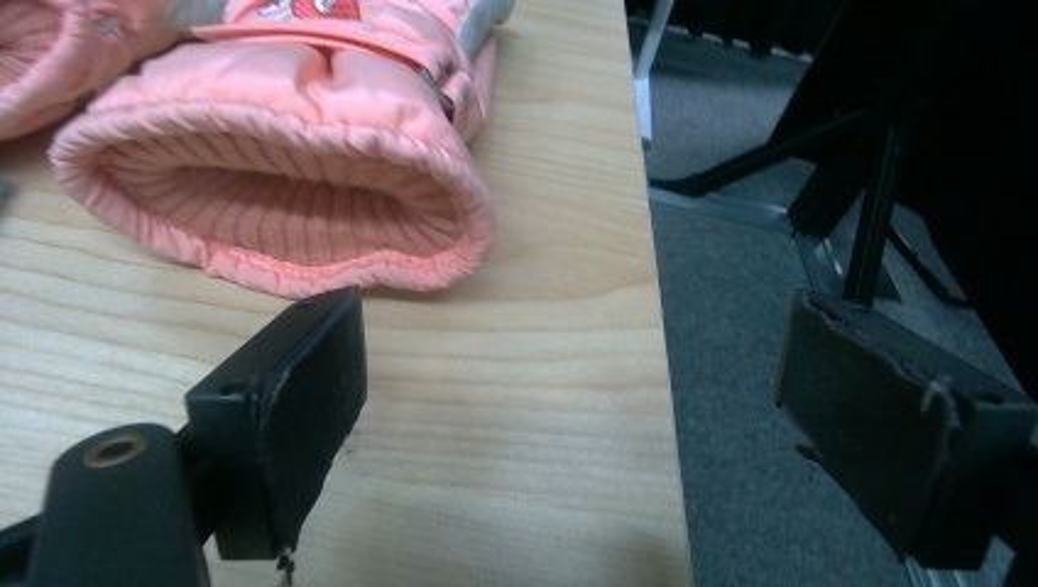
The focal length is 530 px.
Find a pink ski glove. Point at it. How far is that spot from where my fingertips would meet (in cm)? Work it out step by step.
Where the fingertips would meet: pixel (560, 324), depth ≈ 11.2 cm
Pink ski glove: pixel (282, 157), depth ≈ 11.3 cm
Forward = object depth − fingertip depth = 11.3 − 11.2 = 0.1 cm
Right of the fingertips ≈ -5.9 cm
Down from the fingertips ≈ -3.5 cm
Total distance = √(forward² + right² + down²) = √(0.1² + (-5.9)² + (-3.5)²) = 6.9 cm
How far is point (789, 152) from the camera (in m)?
1.162
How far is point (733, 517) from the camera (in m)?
0.770
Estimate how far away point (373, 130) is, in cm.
10.8
